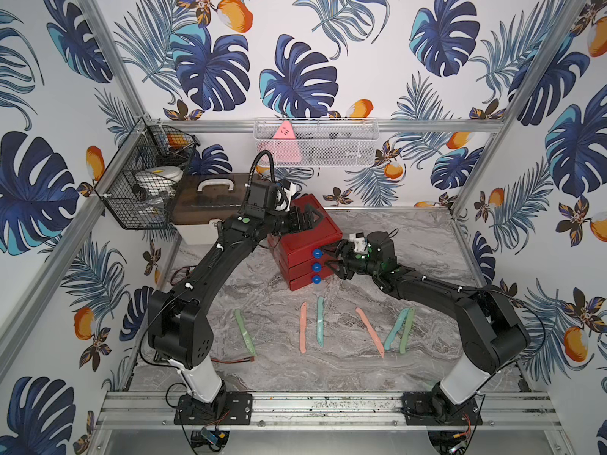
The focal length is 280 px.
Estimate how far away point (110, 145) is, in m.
0.82
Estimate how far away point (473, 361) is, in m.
0.51
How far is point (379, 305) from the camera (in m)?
0.96
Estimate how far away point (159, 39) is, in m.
0.77
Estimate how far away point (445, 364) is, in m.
0.84
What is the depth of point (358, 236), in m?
0.89
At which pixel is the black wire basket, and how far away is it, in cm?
(141, 189), 84.0 cm
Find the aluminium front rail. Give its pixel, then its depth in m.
(115, 410), 0.775 m
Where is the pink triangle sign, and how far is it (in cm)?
(285, 132), 90.1 cm
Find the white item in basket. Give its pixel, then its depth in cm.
(160, 181), 81.7 cm
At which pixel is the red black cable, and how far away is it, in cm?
(251, 359), 84.5 cm
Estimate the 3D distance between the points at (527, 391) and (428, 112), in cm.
91.4
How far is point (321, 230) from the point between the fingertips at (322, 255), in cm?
7.6
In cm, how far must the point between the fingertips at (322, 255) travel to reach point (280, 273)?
22.1
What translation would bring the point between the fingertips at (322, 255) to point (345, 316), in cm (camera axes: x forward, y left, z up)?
5.8, -8.0, -20.3
